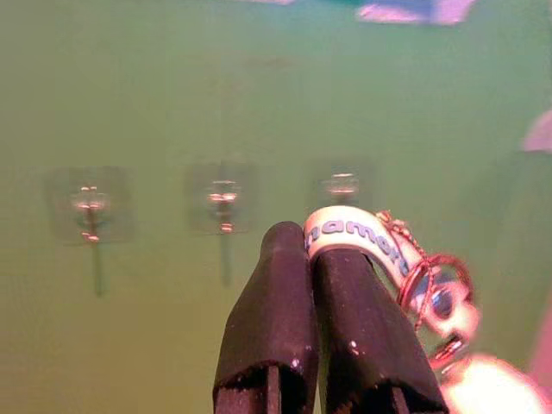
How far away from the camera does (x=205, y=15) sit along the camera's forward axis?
8.05 inches

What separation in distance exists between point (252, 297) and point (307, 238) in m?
0.025

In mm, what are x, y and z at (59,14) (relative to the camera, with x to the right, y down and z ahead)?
(-124, -110, 197)

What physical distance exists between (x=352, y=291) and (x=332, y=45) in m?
0.195

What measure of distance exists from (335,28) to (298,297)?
201 mm

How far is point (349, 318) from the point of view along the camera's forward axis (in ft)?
0.198

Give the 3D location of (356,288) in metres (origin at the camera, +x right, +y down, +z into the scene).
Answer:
(0.015, 0.015, 0.065)

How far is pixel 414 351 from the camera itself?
0.060m

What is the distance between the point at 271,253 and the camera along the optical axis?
0.249ft

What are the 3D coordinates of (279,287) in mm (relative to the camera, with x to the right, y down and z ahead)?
(0, 15, 65)

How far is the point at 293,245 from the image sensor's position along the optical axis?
0.078 m

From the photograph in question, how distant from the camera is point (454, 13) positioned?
0.221 m

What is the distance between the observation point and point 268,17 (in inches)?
8.20

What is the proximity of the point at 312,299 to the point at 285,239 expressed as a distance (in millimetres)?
18

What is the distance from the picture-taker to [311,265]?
7.9 cm

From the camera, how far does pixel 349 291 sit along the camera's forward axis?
6.5cm
